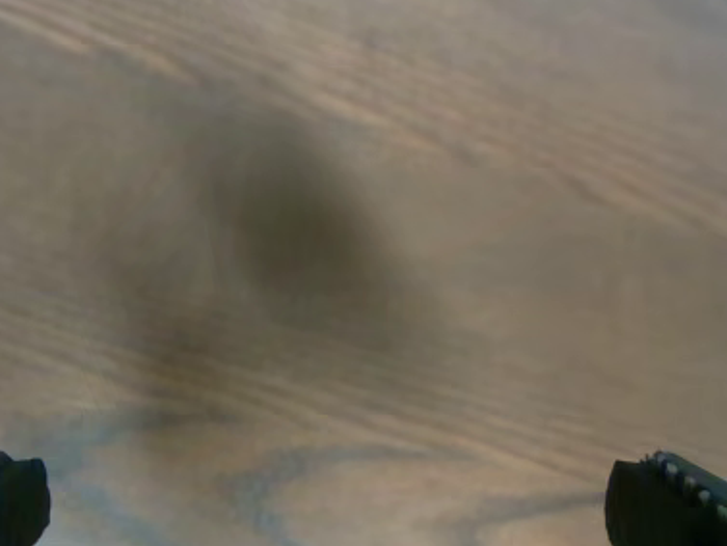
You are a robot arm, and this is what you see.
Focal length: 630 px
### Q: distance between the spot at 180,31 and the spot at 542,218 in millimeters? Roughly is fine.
251 mm

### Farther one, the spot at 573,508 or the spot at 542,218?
The spot at 542,218

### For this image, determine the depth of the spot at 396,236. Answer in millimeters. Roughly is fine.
365 mm

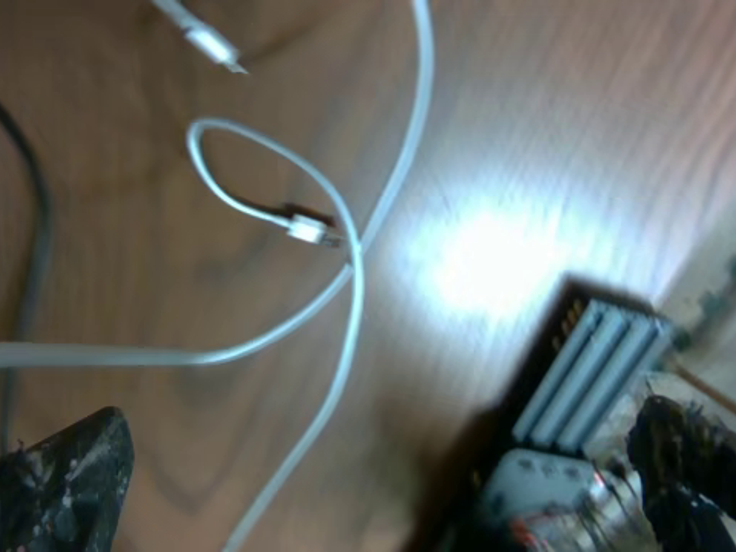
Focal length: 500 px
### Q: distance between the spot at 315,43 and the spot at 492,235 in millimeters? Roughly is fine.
131 mm

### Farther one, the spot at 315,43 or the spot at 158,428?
The spot at 158,428

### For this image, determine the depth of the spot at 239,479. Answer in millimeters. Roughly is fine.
321 mm

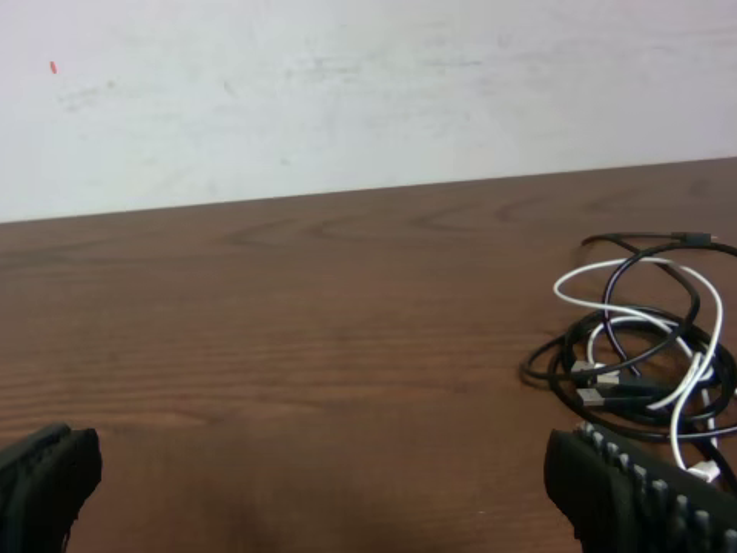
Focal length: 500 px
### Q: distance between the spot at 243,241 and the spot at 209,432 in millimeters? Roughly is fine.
252 mm

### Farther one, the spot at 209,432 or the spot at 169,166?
The spot at 169,166

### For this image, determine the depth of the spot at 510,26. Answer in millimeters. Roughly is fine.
564 mm

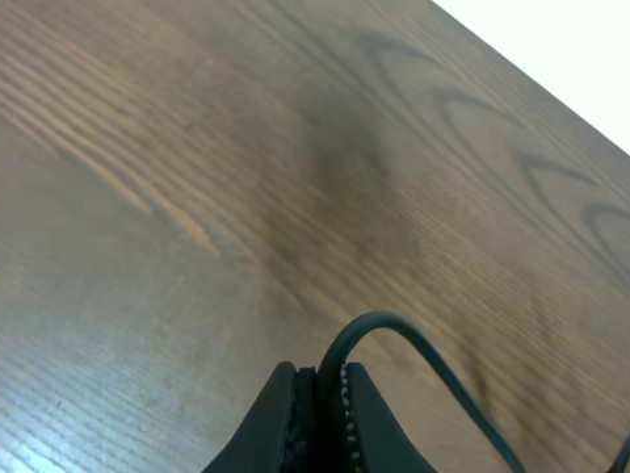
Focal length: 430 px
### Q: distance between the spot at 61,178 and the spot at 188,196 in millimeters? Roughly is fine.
88 mm

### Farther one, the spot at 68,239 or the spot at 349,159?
The spot at 349,159

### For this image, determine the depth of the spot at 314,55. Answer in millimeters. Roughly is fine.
392 mm

